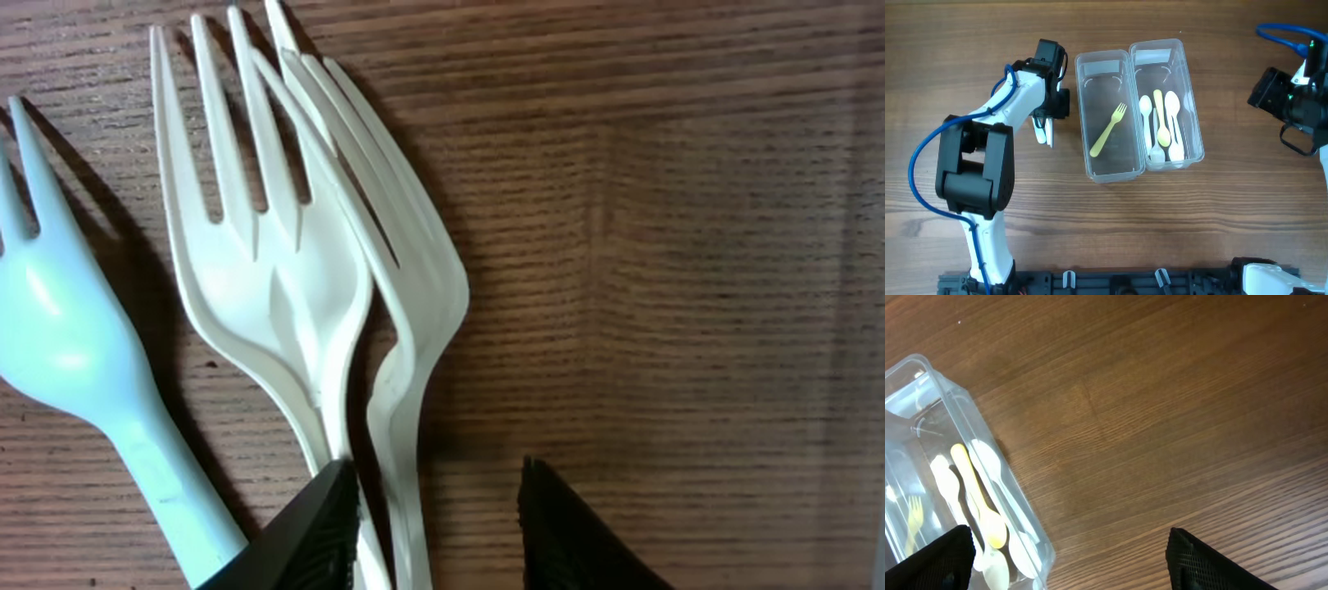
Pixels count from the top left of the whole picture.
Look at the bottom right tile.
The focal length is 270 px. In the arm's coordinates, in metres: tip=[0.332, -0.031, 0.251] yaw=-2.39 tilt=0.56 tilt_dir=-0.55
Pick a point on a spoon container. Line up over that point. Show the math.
Spoon container: pixel (891, 401)
Where the gripper would land: (1102, 488)
Offset right in the image ≈ -0.278 m
Offset up in the image ≈ 0.114 m
Image right, in the arm's axes = (cos(yaw), sin(yaw)) = (cos(-2.39), sin(-2.39)) = (-0.731, -0.683)
Image up, in the arm's axes = (-sin(yaw), cos(yaw)) = (0.683, -0.731)
Move = offset right * image right + offset up * image up = -0.278 * (-0.731, -0.683) + 0.114 * (0.683, -0.731) = (0.281, 0.107) m
Goal = tip + move = (0.332, -0.031) + (0.281, 0.107) = (0.613, 0.076) m
Length of the move = sqrt(0.281^2 + 0.107^2) = 0.301 m
Lined up before moving (within 0.02 m)? 0.301 >= 0.02, so no
